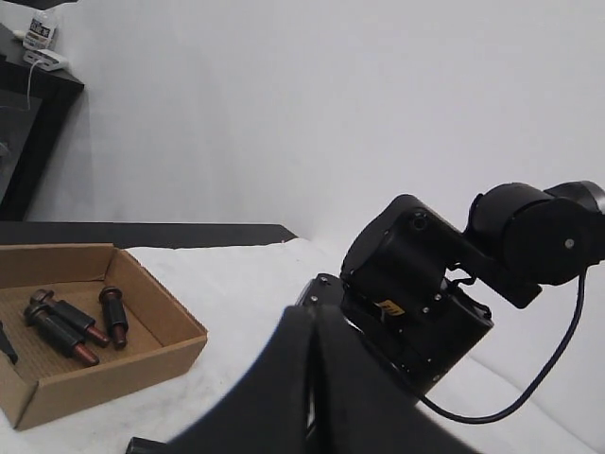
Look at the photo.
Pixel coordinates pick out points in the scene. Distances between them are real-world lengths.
point 590,410 → point 39,90 length: 141.7 centimetres
camera-to-point 76,97 distance: 134.9 centimetres
estimated depth of point 165,171: 117.0 centimetres
dist point 165,171 to point 4,235: 69.9 centimetres
Euclidean distance point 9,24 to point 555,103: 165.8 centimetres
camera-nearest of point 39,90 and point 9,24: point 39,90
point 555,103 z-depth: 69.5 centimetres
